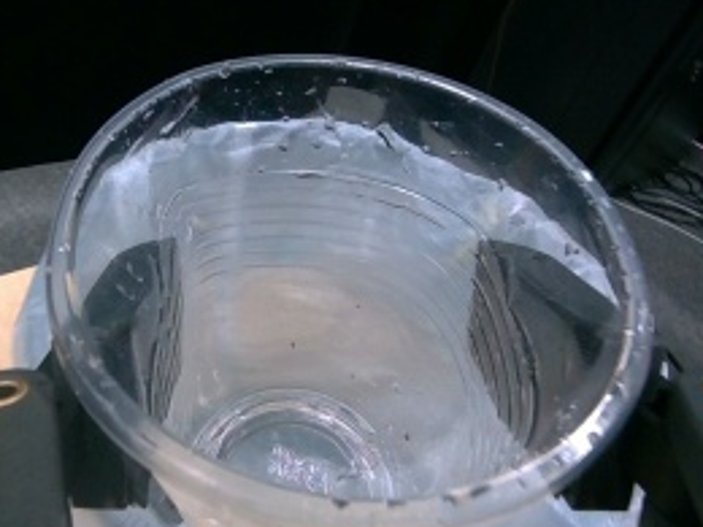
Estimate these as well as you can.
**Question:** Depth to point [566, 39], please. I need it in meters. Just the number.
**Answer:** 1.49

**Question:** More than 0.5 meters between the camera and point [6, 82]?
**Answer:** yes

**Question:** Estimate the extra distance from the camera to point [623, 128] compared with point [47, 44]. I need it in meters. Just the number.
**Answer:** 0.44

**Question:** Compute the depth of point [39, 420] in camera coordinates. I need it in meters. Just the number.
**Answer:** 0.06

